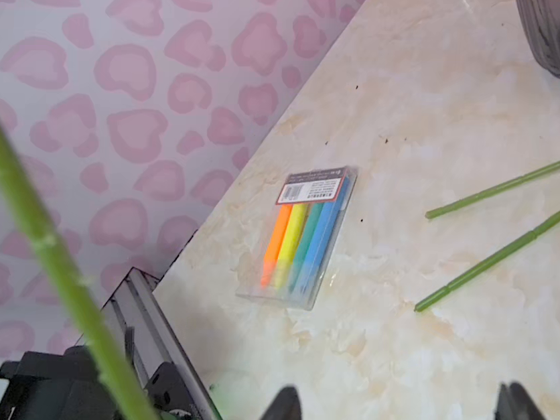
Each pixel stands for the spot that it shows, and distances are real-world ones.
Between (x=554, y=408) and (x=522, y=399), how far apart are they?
204 mm

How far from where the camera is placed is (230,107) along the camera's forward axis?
0.715 metres

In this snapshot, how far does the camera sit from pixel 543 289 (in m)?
0.269

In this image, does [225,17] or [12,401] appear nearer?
[12,401]

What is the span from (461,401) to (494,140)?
195 millimetres

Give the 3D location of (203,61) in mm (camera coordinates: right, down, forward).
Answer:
(-103, -203, 679)

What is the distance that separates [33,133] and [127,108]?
10.4cm

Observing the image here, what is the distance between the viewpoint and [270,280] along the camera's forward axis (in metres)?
0.458

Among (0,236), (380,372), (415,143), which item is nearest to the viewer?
(380,372)

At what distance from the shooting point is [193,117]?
0.699 metres

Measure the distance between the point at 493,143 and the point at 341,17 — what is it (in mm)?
474

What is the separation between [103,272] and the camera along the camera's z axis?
2.344 feet

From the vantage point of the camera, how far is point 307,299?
42.1cm

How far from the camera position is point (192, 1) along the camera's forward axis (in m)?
0.649

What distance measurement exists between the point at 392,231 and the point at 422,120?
0.388 feet

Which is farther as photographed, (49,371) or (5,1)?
(5,1)

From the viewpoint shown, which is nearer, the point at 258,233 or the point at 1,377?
the point at 1,377

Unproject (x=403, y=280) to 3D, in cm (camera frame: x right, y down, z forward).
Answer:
(10.1, 5.3, 36.0)

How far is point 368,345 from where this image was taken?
357mm

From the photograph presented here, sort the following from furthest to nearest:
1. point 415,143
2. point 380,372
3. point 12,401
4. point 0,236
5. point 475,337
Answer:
point 0,236, point 415,143, point 12,401, point 380,372, point 475,337

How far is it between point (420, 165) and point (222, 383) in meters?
0.262

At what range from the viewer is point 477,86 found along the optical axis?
1.302 feet

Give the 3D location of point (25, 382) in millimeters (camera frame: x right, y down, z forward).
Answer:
(-159, 103, 368)
